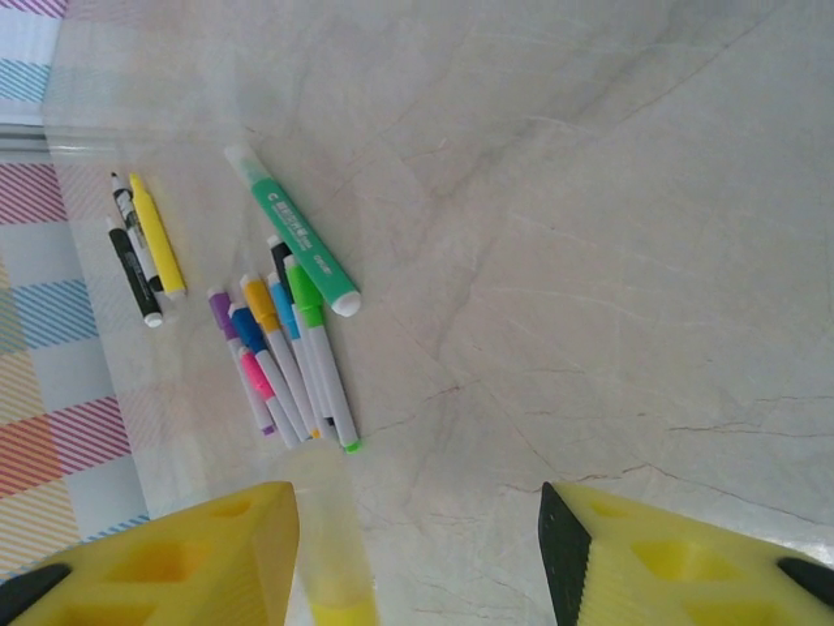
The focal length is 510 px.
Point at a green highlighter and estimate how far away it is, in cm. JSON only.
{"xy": [308, 299], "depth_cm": 28.0}
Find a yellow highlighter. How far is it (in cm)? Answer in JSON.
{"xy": [146, 208], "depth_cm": 43.4}
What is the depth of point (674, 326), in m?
0.15
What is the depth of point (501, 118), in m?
0.18
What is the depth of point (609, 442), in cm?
17.8
